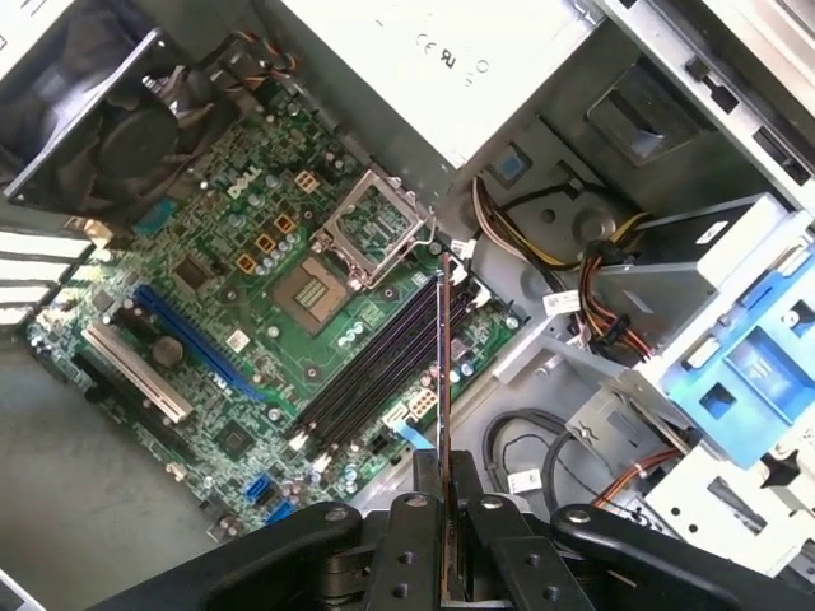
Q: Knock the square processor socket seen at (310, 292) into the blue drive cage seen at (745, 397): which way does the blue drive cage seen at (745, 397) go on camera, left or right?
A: Right.
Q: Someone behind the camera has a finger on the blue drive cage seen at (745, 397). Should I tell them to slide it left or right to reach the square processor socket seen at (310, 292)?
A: Left.
